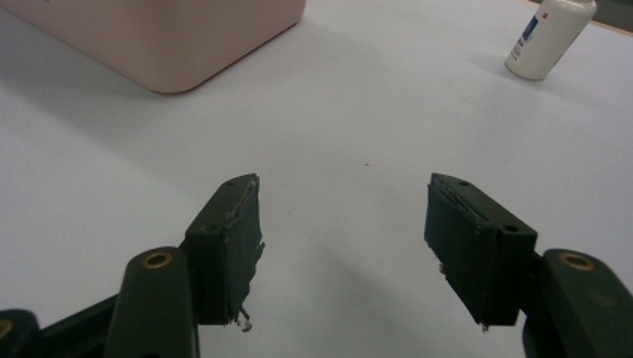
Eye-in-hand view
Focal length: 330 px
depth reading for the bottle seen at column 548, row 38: 0.213 metres
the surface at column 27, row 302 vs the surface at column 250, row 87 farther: the surface at column 250, row 87
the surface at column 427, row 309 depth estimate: 0.127 metres
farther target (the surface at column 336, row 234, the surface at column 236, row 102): the surface at column 236, row 102
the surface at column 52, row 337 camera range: 0.054 metres
